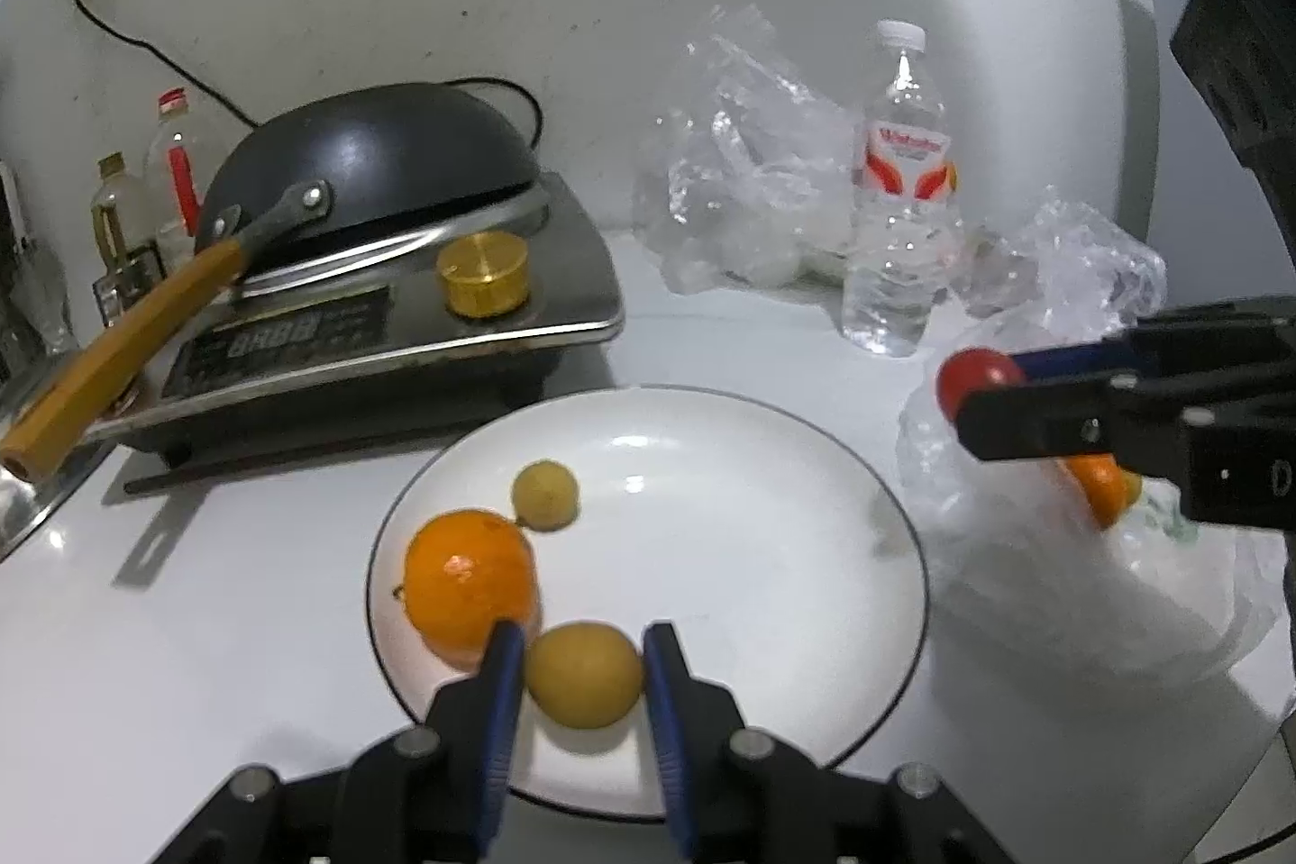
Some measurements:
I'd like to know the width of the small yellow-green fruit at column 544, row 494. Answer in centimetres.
around 2.6 centimetres
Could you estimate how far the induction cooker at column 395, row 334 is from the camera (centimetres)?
around 22.0 centimetres
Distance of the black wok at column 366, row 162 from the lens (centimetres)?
around 28.5 centimetres
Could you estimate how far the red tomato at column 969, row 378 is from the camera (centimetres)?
around 11.5 centimetres
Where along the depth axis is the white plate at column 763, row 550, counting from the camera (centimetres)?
around 19.2 centimetres
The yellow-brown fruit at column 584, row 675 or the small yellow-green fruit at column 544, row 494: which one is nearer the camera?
the yellow-brown fruit
